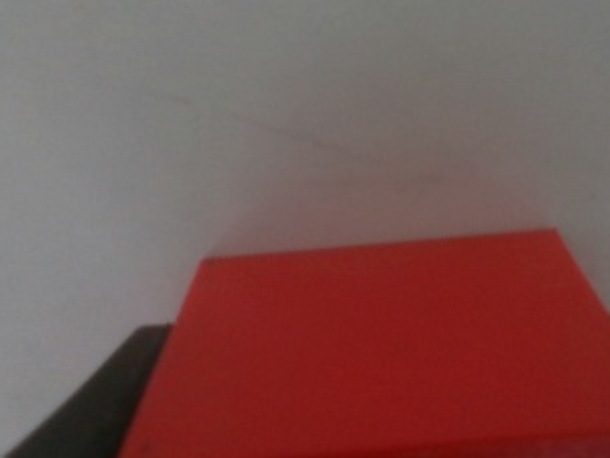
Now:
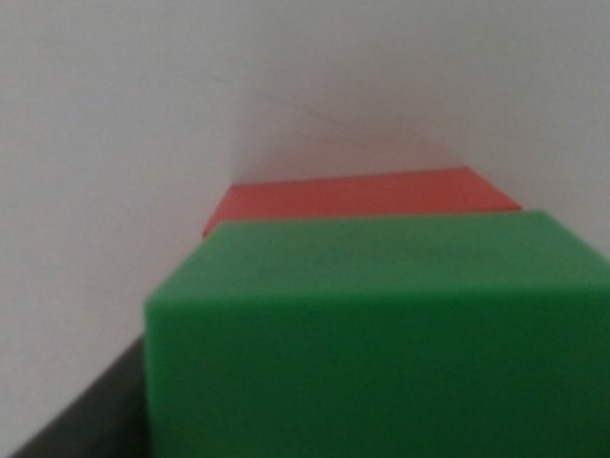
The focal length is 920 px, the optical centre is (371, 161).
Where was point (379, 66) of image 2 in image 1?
[422, 71]
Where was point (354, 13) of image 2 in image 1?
out of view
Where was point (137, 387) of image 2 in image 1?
on the gripper
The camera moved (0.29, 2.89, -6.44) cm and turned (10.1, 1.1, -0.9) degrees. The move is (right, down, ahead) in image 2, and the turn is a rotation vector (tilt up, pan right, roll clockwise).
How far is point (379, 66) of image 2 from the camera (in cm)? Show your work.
Match in image 1: (422, 71)
Lens distortion: small
Without the rotation = (422, 71) rotated by (-10.1, -1.1, 0.9) degrees = (404, 234)
Parallax in y = 234 − 66 = 168 px
Pixels from centre = 234 − 161 = 73 px
Depth = (focal length × move down − pixels from centre × move ahead) / parallax = (920 × 2.89 − 73 × (-6.44)) / 168 = (2658.8 − (-470.12)) / 168 = 3128.92 / 168 = 18.6 cm
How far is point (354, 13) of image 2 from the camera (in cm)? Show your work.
Match in image 1: out of view, so can't triangulate
Depth ≈ 18.5 cm
